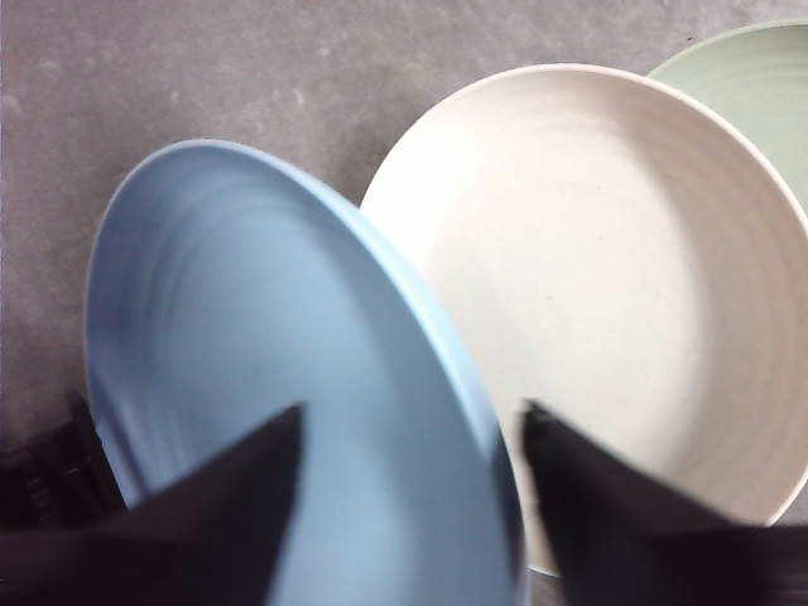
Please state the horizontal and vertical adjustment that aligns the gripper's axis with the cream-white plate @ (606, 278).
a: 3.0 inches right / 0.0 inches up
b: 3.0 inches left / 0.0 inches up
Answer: a: 3.0 inches right / 0.0 inches up
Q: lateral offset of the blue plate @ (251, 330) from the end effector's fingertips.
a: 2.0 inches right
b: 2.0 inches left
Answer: b: 2.0 inches left
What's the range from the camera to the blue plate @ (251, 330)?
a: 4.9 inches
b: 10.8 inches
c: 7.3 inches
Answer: c: 7.3 inches
